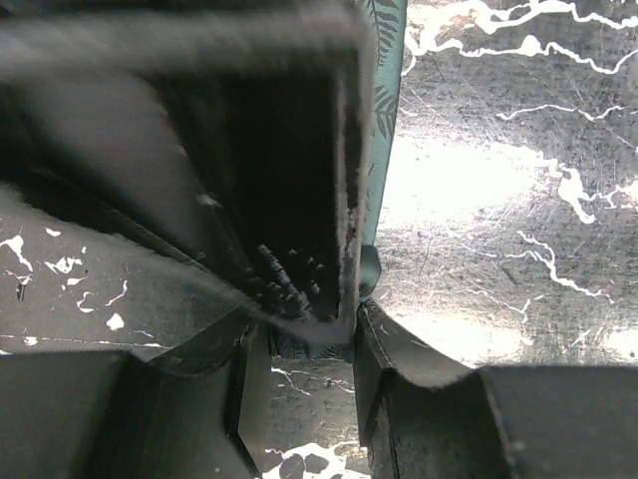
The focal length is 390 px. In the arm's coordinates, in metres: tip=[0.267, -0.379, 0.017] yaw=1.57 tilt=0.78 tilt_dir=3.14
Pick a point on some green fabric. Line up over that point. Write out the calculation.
Green fabric: at (393, 59)
Going straight down, the gripper lands at: (315, 290)
Gap right in the picture ≈ 0.027 m
Gap up in the picture ≈ 0.086 m
Picture right, in the arm's axes = (cos(yaw), sin(yaw)) = (cos(1.57), sin(1.57)) = (0.001, 1.000)
Picture up, in the arm's axes = (-sin(yaw), cos(yaw)) = (-1.000, 0.001)
Move = gap right × picture right + gap up × picture up = 0.027 × (0.001, 1.000) + 0.086 × (-1.000, 0.001) = (-0.086, 0.027) m
Target = tip + move = (0.267, -0.379) + (-0.086, 0.027) = (0.181, -0.352) m
Length of the move = √((-0.086)² + 0.027²) = 0.090 m
Already lined up (within 0.02 m)? 0.090 ≥ 0.02, so no
